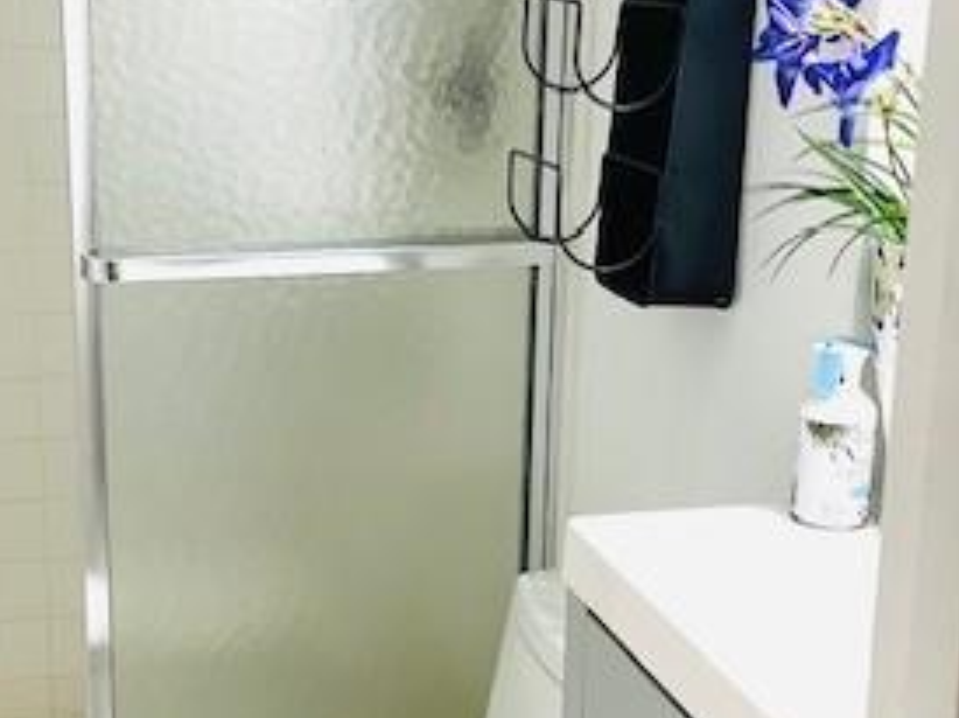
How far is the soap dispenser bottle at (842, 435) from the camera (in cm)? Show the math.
Endpoints: (848, 339), (830, 532)
Real span ≈ 17.6 cm
Span in the image = √((848 - 830)² + (532 - 339)²) = 194 px
Focal length ≈ 1680 px
Depth = focal length × real span / span in the image = 1680 × 17.6 / 194 = 152.4 cm
